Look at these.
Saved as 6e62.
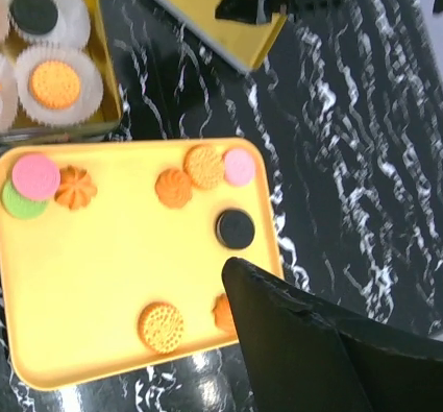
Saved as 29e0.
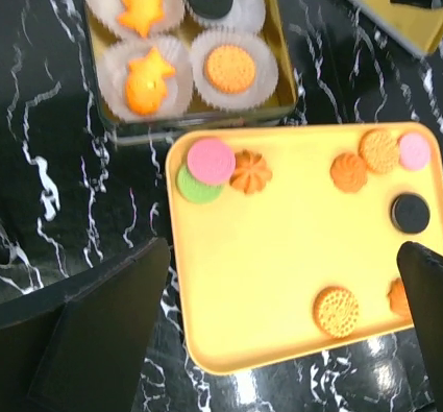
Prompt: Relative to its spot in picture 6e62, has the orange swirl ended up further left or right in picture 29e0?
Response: Right.

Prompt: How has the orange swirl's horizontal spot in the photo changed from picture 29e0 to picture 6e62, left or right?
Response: Left.

